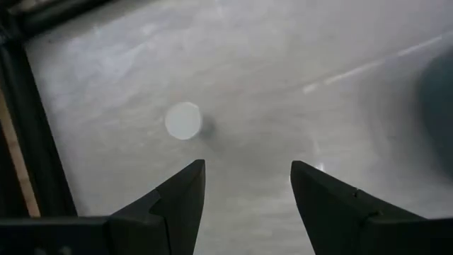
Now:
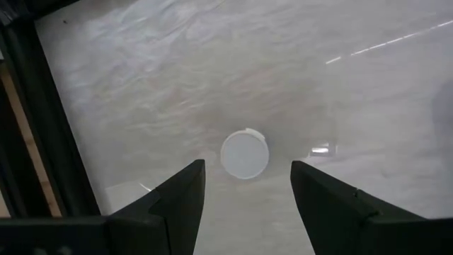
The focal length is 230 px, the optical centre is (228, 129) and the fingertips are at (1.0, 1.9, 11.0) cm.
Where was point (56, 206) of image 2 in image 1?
[33, 203]
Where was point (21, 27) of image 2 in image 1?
[12, 46]
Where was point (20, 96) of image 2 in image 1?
[8, 107]
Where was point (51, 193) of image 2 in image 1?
[30, 190]
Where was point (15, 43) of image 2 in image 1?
[6, 60]
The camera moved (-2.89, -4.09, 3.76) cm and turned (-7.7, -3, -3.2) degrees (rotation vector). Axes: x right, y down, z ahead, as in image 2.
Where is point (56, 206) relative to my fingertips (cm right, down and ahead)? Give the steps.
Match in image 1: (33, 203)
Lens distortion: small
Without the rotation = (33, 203) rotated by (7.7, 3, 3.2) degrees = (55, 158)
Disparity in y = 158 - 206 = -48 px
Pixels from centre = 158 - 129 = 29 px
Depth = (focal length * move down - pixels from centre * move ahead) / disparity = (230 * (-4.09) - 29 * 3.76) / (-48) = (-940.7 - 109.04) / (-48) = -1049.74 / (-48) = 21.9 cm
Right of the camera ≈ -16.6 cm
Down from the camera ≈ 7.4 cm
Offset = (right, down, depth) - fingertips = (-16.6, 7.4, 21.9) - (1.0, 1.9, 11.0) = (-17.6, 5.5, 10.9) cm
Between the fingers? no
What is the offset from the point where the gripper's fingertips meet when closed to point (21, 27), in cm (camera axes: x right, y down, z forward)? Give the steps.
Match in image 1: (12, 46)
Lens distortion: small
Without the rotation = (12, 46) rotated by (7.7, 3, 3.2) degrees = (27, 2)
Disparity in y = 2 - 27 = -25 px
Pixels from centre = 2 - 129 = -127 px
Depth = (focal length * move down - pixels from centre * move ahead) / disparity = (230 * (-4.09) - (-127) * 3.76) / (-25) = (-940.7 - (-477.52)) / (-25) = -463.18 / (-25) = 18.5 cm
Right of the camera ≈ -16.8 cm
Down from the camera ≈ -8.3 cm
Offset = (right, down, depth) - fingertips = (-16.8, -8.3, 18.5) - (1.0, 1.9, 11.0) = (-17.8, -10.2, 7.5) cm
Between the fingers? no
